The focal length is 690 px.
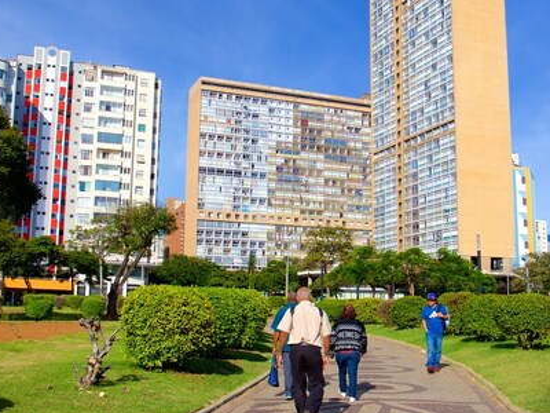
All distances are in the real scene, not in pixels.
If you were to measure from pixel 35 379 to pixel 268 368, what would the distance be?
22.2 ft

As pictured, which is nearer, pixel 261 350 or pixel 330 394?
pixel 330 394

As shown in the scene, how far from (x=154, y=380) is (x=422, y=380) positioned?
605cm

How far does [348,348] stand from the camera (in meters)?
12.1

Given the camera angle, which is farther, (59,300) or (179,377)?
(59,300)

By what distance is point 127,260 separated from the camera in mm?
41129

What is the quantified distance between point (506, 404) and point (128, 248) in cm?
3238

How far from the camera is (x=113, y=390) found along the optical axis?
11.3m

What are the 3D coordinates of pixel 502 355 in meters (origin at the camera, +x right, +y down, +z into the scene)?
(5.76, 3.75, 17.38)

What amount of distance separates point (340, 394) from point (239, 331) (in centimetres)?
569

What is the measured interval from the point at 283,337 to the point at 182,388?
2.31m

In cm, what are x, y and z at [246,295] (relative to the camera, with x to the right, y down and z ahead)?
(-74, 245, 1966)

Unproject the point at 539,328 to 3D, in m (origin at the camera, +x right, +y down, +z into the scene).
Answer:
(6.90, 3.15, 17.80)

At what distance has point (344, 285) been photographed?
6367 cm

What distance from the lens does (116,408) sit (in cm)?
1002

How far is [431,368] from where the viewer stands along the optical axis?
17.0m

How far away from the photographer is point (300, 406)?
9687 millimetres

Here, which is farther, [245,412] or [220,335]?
[220,335]

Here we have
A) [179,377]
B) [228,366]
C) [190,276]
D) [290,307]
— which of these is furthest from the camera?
[190,276]

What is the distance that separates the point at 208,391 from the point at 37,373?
3101 mm

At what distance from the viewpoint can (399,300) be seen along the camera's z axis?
3364 cm

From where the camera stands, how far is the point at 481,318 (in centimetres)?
2045

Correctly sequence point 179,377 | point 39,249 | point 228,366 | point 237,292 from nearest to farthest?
point 179,377, point 228,366, point 237,292, point 39,249
